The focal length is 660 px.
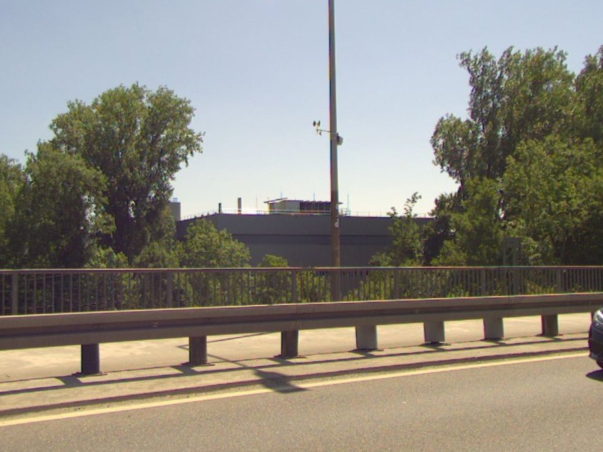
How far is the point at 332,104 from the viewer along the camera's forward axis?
42.7 feet

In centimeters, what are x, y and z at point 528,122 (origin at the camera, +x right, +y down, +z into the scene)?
(2450, -1101, 7956)

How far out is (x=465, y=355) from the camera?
29.7 feet

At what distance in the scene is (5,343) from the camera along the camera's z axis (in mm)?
5708

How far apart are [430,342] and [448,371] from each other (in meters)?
1.75

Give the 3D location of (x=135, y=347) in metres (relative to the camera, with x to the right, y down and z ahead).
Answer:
(-2.17, 1.53, 8.39)

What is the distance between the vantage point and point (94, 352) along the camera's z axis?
778cm

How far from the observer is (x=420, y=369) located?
812 centimetres

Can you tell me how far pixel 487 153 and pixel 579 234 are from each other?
22.8 meters

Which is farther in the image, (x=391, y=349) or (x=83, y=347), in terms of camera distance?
(x=391, y=349)

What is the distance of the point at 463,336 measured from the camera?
1047 cm

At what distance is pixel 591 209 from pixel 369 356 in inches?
2235

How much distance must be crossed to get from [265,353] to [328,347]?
1019mm

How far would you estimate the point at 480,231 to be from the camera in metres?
54.0

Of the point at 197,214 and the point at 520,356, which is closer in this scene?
the point at 520,356

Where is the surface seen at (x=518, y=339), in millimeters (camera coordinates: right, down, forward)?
(3115, 1619, 10485)

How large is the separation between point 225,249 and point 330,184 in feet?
167

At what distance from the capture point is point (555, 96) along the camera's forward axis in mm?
75974

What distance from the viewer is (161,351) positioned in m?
7.94

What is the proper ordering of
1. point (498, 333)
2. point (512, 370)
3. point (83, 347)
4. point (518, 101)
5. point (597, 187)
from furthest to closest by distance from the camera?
point (518, 101)
point (597, 187)
point (498, 333)
point (512, 370)
point (83, 347)

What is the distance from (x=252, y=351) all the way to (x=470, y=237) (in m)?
48.6

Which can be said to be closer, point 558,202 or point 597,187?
point 558,202

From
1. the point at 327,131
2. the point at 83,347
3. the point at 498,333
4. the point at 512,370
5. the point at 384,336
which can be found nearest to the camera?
the point at 83,347
